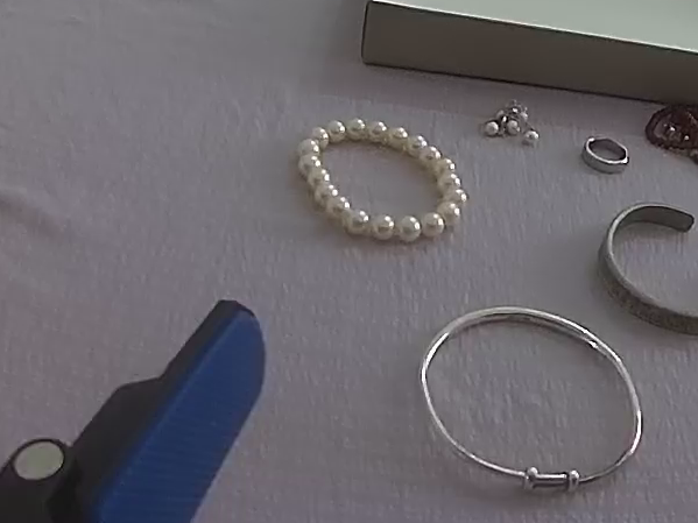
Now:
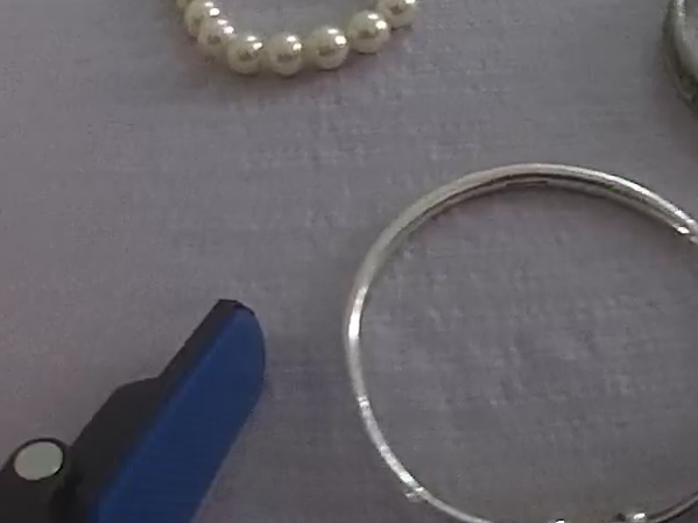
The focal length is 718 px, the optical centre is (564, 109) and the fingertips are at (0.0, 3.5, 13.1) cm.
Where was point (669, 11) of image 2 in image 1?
[603, 242]
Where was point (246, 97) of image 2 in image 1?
[354, 248]
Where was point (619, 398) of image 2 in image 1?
[562, 428]
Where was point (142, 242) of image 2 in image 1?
[291, 317]
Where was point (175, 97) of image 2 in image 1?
[306, 239]
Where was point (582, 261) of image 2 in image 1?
[546, 363]
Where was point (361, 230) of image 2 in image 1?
[426, 331]
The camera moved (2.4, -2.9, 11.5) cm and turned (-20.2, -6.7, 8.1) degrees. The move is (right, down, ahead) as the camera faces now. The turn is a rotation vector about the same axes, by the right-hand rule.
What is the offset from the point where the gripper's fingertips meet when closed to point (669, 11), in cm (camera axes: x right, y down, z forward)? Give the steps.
Match in image 1: (603, 242)
Lens distortion: too large to triangulate
Estimated depth ≈ 15.9 cm
Right of the camera = (x − centre x) × depth ÷ focal length = (669 − 564) × 15.9 ÷ 718 = 2.3 cm
Down from the camera = (y − centre y) × depth ÷ focal length = (11 − 109) × 15.9 ÷ 718 = -2.2 cm
From the fingertips = (right, down, depth) − fingertips = (2.3, -2.2, 15.9) − (0.0, 3.5, 13.1) = (2.3, -5.7, 2.8) cm
Would the fingertips close on that exact spot? no
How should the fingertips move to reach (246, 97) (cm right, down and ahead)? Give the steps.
Match in image 1: (354, 248)
Lens distortion: large, but it mostly cancels out here
With the camera's turn undone = (354, 248) rotated by (20.2, 6.7, -8.1) degrees = (448, 14)
Parallax in x = 448 − 246 = 202 px
Pixels from centre = 448 − 564 = -116 px
Depth = (focal length × move right − pixels from centre × move ahead) ÷ parallax = (718 × 2.4 − (-116) × 11.5) ÷ 202 = (1723.2 − (-1334)) ÷ 202 = 3057.2 ÷ 202 = 15.1 cm
Right of the camera ≈ -7.2 cm
Down from the camera ≈ -0.3 cm
From the fingertips = (right, down, depth) − fingertips = (-7.2, -0.3, 15.1) − (0.0, 3.5, 13.1) = (-7.2, -3.8, 2.0) cm
Would the fingertips close on that exact spot? no
